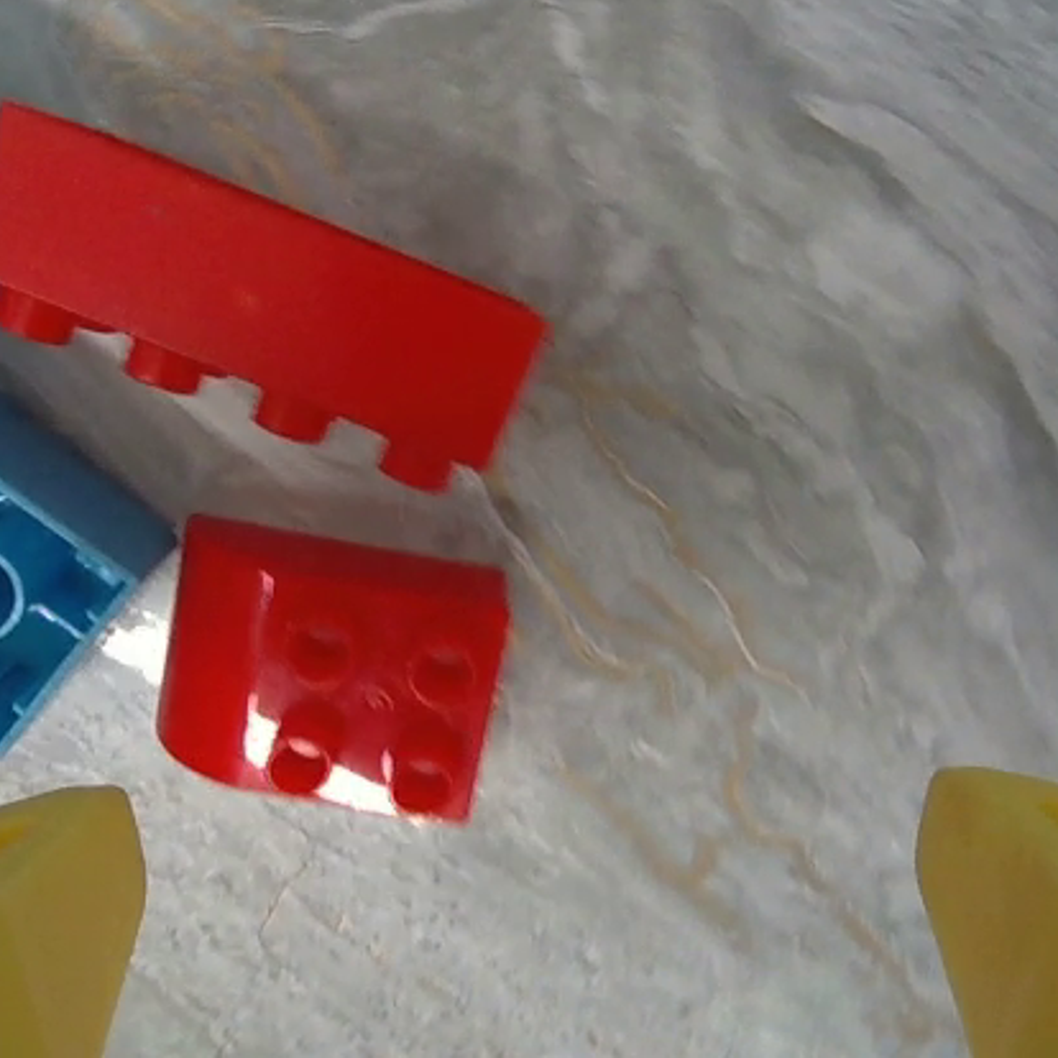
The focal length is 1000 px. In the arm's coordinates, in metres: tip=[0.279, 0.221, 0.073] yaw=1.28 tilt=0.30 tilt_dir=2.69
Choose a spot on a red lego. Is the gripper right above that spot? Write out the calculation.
Red lego: at (336, 663)
Going straight down, the gripper lands at: (510, 667)
Gap right in the picture ≈ -0.023 m
Gap up in the picture ≈ 0.003 m
Picture right, in the arm's axes = (cos(yaw), sin(yaw)) = (cos(1.28), sin(1.28)) = (0.287, 0.958)
Picture up, in the arm's axes = (-sin(yaw), cos(yaw)) = (-0.958, 0.287)
Move = gap right × picture right + gap up × picture up = -0.023 × (0.287, 0.958) + 0.003 × (-0.958, 0.287) = (-0.009, -0.021) m
Goal = tip + move = (0.279, 0.221) + (-0.009, -0.021) = (0.270, 0.200) m
Distance to move = √((-0.009)² + (-0.021)²) = 0.023 m
Lined up (within 0.02 m)? 0.023 ≥ 0.02, so no
